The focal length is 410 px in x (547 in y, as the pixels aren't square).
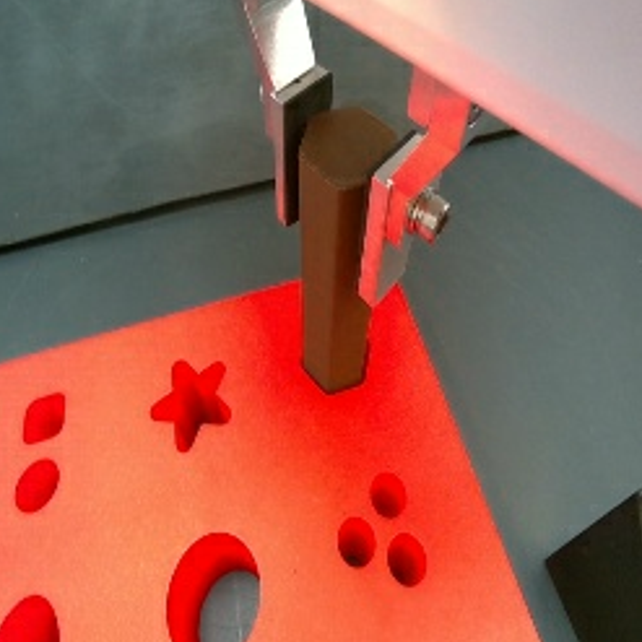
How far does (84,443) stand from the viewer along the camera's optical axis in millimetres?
180

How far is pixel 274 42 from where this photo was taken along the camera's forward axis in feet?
0.409

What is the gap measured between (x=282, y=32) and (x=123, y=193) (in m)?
0.232

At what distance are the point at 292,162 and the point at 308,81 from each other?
0.066ft

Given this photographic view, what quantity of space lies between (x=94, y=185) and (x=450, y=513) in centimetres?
29.8

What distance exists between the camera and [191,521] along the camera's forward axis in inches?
6.49

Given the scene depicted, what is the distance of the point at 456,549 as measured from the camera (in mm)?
160

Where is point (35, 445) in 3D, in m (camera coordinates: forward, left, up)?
(0.180, 0.129, -0.042)

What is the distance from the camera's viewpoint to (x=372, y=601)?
15.2 cm

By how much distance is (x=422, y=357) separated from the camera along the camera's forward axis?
0.663 ft

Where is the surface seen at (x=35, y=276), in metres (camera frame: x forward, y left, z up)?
(0.293, 0.211, 0.025)

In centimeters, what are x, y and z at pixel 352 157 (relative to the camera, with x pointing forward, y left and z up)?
(12.9, -1.0, 3.9)

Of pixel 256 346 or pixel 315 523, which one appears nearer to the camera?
pixel 315 523

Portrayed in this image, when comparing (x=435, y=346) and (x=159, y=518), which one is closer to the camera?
(x=159, y=518)

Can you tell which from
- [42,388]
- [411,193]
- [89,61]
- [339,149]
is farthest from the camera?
[89,61]

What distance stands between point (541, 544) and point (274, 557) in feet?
0.462

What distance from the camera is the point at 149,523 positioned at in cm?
16.4

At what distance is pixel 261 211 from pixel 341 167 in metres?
0.207

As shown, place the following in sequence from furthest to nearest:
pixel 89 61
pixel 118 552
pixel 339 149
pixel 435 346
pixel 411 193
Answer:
1. pixel 89 61
2. pixel 435 346
3. pixel 118 552
4. pixel 339 149
5. pixel 411 193

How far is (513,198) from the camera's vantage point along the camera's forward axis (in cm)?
33.0

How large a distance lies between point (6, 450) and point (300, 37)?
7.16 inches

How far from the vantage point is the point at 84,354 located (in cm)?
20.2

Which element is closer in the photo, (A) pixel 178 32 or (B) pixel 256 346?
(B) pixel 256 346
